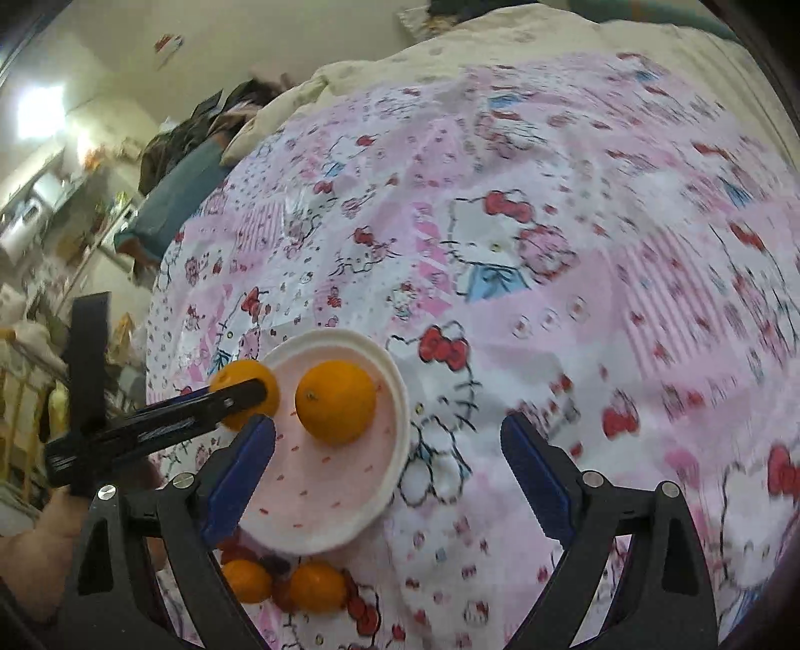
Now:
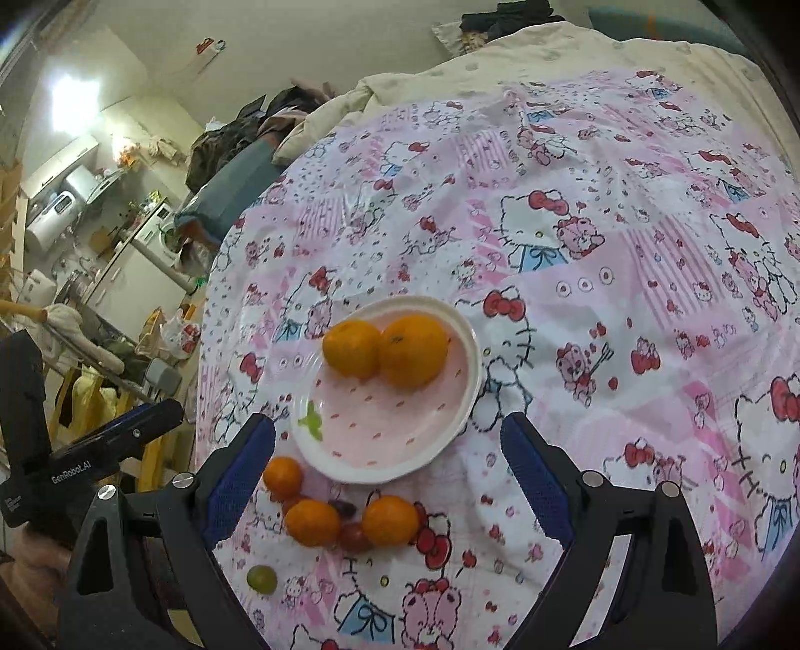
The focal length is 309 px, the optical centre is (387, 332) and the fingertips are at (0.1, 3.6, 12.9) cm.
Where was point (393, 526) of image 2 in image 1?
[323, 589]
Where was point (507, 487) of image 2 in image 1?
[434, 573]
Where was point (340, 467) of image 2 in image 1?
[267, 527]
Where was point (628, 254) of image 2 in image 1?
[607, 277]
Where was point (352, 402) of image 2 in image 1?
[279, 451]
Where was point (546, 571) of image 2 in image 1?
out of view
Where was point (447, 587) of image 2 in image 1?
out of view
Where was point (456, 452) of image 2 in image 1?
[381, 527]
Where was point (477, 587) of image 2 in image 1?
out of view
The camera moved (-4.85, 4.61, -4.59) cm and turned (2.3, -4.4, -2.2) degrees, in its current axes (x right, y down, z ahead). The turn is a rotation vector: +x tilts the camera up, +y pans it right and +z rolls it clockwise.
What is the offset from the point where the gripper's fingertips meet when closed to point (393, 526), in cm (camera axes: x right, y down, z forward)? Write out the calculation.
In image 1: (323, 589)
Lens distortion: too large to triangulate
Depth by eye ≈ 19.1 cm
Right of the camera ≈ 0.5 cm
Down from the camera ≈ 14.0 cm
From the fingertips = (right, down, depth) − fingertips = (0.5, 14.0, 19.1) − (0.1, 3.6, 12.9) = (0.4, 10.4, 6.2) cm
Between the fingers? no
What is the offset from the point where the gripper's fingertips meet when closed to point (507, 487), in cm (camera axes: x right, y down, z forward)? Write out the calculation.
In image 1: (434, 573)
Lens distortion: too large to triangulate
Depth by eye ≈ 18.2 cm
Right of the camera ≈ 8.3 cm
Down from the camera ≈ 10.7 cm
From the fingertips = (right, down, depth) − fingertips = (8.3, 10.7, 18.2) − (0.1, 3.6, 12.9) = (8.2, 7.1, 5.3) cm
Between the fingers? no
